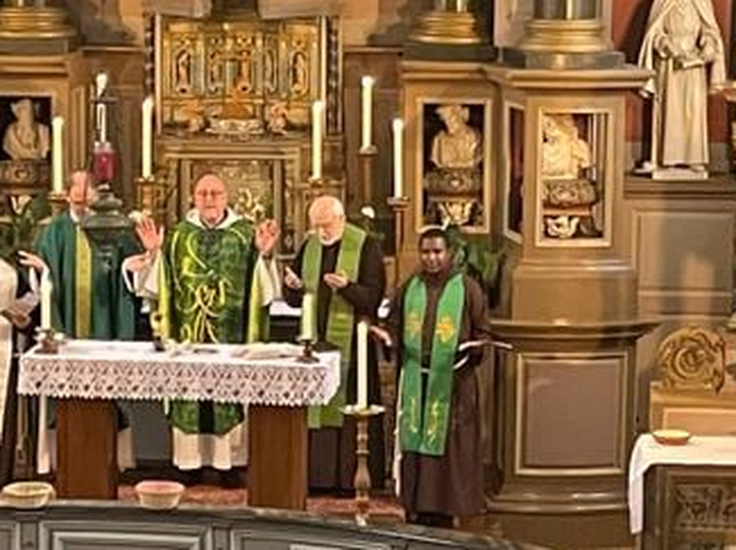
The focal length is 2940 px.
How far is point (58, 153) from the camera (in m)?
15.215
